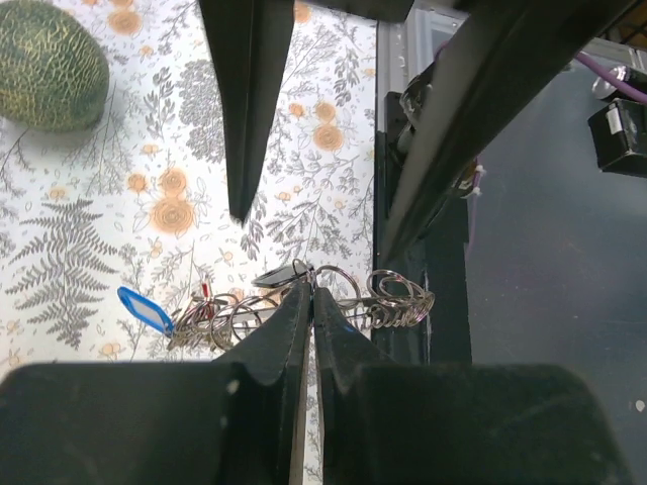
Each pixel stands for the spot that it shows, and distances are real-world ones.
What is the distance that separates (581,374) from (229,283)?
449 mm

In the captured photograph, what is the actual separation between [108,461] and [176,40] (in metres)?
0.593

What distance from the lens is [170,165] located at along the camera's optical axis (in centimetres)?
46.1

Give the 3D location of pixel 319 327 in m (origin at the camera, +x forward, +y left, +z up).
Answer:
(0.101, -0.001, -0.021)

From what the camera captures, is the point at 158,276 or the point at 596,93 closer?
the point at 158,276

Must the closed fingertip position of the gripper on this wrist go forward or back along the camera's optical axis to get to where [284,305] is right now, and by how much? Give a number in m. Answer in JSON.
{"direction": "back", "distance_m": 0.030}

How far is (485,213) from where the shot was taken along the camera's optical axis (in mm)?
540

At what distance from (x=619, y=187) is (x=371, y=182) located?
41.5 centimetres

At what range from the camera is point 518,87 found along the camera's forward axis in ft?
0.291

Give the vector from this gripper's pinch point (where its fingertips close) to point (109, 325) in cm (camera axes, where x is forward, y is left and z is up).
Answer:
(24.2, 20.3, -6.1)

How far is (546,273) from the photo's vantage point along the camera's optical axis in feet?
1.741

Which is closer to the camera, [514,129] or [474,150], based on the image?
[474,150]

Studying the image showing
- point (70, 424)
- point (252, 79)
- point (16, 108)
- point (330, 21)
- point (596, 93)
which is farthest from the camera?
point (596, 93)

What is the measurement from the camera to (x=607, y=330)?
1.715 ft

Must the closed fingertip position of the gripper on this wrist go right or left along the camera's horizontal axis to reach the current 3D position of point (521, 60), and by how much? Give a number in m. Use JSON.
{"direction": "right", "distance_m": 0.046}

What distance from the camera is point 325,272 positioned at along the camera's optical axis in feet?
1.509

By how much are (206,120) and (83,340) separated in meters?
0.285

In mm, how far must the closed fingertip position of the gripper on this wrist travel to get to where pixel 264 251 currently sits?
308

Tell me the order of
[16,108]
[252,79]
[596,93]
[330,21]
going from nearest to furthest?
1. [252,79]
2. [16,108]
3. [330,21]
4. [596,93]

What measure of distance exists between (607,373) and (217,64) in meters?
0.605

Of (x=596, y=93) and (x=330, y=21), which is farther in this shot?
(x=596, y=93)

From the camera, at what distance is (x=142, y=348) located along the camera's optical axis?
39.1 cm

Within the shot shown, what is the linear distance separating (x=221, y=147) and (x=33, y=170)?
203mm

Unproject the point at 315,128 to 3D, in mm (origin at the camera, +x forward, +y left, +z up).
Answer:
(522, 0, 154)

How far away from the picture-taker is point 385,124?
0.547 meters

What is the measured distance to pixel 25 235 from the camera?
0.401 meters

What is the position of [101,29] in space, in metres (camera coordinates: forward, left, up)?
(0.500, 0.273, 0.276)
